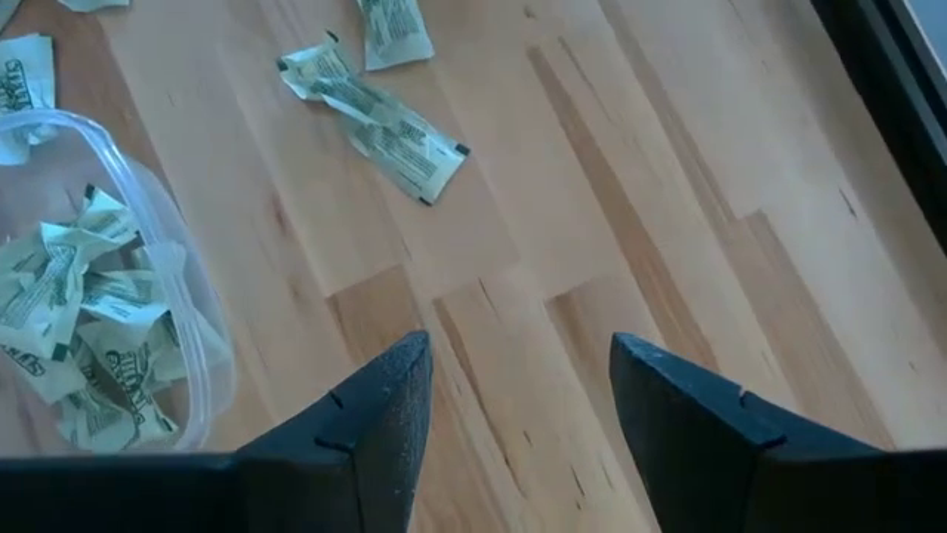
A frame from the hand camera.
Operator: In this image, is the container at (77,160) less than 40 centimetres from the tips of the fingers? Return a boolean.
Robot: True
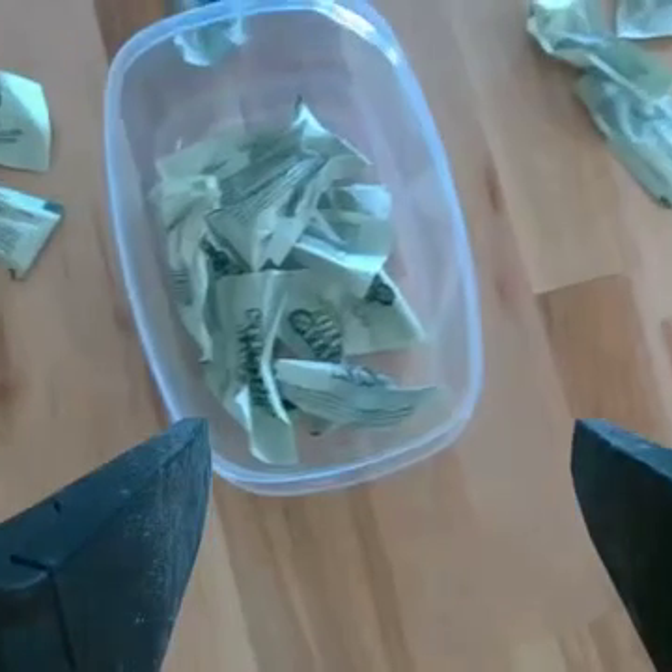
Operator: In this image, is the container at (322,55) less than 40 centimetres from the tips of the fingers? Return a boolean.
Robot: True
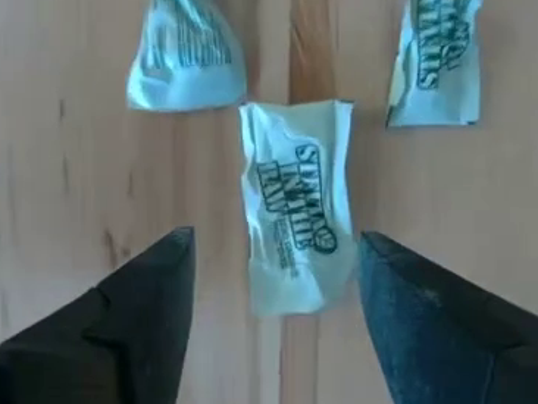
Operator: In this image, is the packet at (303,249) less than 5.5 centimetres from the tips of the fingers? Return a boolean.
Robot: True
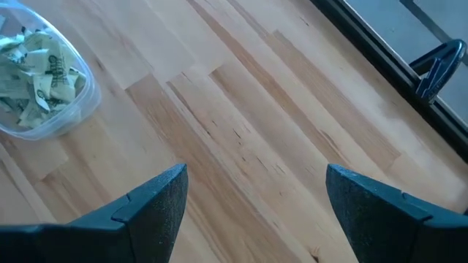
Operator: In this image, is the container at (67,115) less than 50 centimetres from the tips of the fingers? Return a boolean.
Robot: True
